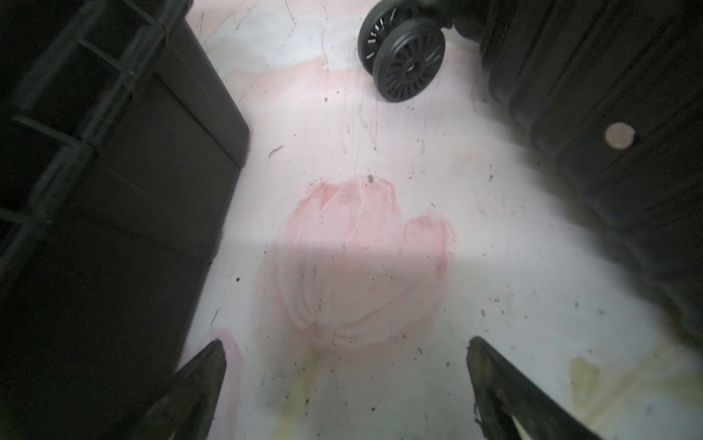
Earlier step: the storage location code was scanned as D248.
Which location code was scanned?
The scanned location code was D248.
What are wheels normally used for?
Rolling something along.
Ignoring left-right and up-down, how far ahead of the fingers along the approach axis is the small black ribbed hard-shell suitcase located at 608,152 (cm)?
4.4 cm
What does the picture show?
A stained, pale surface lies between a dark box-like object on the left and a ribbed black object on the right, with gripper fingertips at the bottom.
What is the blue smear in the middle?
It's pinkish-red, not blue.
